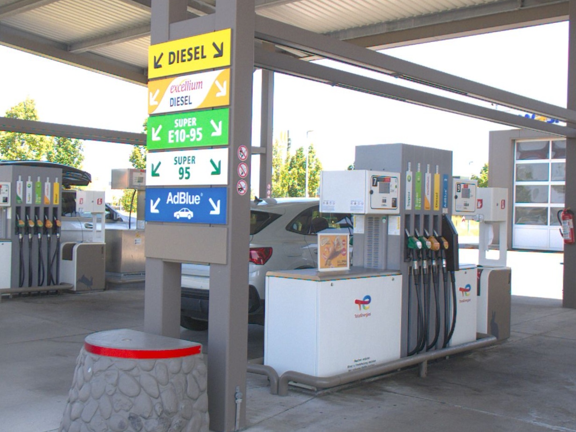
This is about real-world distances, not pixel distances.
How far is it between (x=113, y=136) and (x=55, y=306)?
321 centimetres

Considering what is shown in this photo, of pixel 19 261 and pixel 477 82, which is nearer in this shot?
pixel 477 82

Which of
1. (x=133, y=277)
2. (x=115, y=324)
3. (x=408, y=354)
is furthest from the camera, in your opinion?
(x=133, y=277)

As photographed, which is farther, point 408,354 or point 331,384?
point 408,354

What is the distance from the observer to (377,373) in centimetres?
619

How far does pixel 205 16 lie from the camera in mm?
5102

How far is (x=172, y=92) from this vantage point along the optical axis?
5.37m

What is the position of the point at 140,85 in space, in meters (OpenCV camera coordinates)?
(-4.03, -3.41, 20.31)

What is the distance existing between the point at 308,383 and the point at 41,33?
1422cm

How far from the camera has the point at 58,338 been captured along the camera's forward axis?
8312mm

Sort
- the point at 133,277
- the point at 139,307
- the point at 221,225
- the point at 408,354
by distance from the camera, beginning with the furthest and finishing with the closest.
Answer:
1. the point at 133,277
2. the point at 139,307
3. the point at 408,354
4. the point at 221,225

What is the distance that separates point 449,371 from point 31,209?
288 inches

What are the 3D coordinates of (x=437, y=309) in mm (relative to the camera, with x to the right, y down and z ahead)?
(1413, 844, 7240)

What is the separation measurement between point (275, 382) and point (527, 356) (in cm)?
281

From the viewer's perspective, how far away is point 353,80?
23.3ft

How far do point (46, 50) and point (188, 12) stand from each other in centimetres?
1380

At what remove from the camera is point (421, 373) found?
22.6 feet

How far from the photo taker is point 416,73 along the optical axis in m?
6.67

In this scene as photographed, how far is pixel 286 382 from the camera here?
6025 millimetres

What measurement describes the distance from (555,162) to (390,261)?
22775 mm

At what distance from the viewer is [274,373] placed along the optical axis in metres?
6.14

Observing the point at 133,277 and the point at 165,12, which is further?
the point at 133,277

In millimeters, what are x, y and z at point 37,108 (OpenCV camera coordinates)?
(-9448, -3871, 27834)
